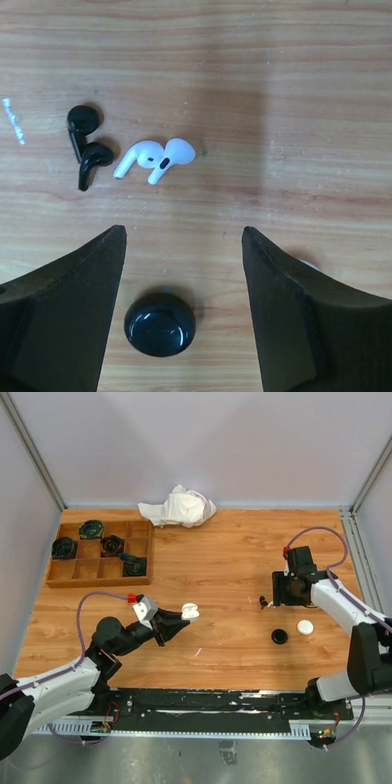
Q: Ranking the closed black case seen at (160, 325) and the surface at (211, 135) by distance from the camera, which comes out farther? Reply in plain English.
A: Depth comparison of the closed black case seen at (160, 325) and the surface at (211, 135): the farther is the closed black case seen at (160, 325).
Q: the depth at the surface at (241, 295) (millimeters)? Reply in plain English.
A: The distance between the lens and the surface at (241, 295) is 220 millimeters.
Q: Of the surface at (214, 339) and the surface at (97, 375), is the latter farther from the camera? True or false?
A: False
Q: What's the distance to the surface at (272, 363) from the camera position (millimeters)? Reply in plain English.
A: By my estimate, the surface at (272, 363) is 98 millimeters from the camera.
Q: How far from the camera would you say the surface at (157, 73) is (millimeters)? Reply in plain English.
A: From the viewpoint of this photo, the surface at (157, 73) is 164 millimeters away.
